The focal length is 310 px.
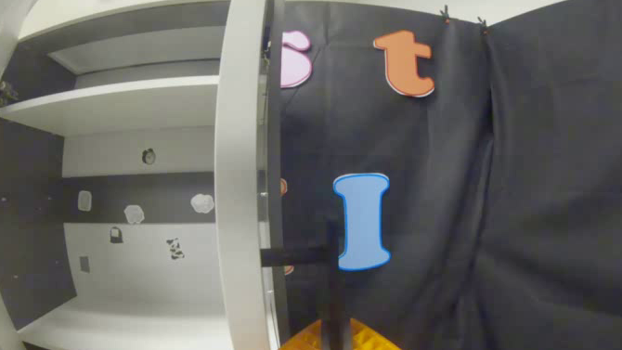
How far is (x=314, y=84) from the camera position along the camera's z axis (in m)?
0.791

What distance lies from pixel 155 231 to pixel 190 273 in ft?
0.451

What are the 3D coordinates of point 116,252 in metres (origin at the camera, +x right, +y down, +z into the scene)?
(-0.464, 0.192, 0.572)

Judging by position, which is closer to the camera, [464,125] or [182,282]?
[182,282]

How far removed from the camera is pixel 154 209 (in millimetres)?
603

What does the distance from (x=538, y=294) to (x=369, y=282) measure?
0.469 m

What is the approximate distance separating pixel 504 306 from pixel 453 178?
0.439 metres

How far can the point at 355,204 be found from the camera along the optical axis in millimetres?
766

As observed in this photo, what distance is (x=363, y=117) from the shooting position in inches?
30.54

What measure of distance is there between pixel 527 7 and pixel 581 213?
80.1 cm

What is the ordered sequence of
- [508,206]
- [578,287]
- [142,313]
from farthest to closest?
[508,206], [142,313], [578,287]

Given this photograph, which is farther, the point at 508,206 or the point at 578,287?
the point at 508,206

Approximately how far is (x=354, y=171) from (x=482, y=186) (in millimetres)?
376

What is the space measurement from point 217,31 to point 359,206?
1.891 feet

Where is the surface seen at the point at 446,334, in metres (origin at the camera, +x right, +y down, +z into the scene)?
(0.433, 0.582, 0.760)

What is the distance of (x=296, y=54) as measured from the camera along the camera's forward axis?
2.559 feet

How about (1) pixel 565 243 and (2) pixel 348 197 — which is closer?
(1) pixel 565 243

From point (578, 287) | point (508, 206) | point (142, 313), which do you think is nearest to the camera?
point (578, 287)

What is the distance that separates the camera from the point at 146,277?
0.591m

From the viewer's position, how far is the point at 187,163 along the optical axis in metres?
0.618

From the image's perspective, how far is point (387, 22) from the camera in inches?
32.49

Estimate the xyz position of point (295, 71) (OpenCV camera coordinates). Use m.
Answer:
(-0.045, -0.325, 0.774)

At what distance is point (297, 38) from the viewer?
0.787m
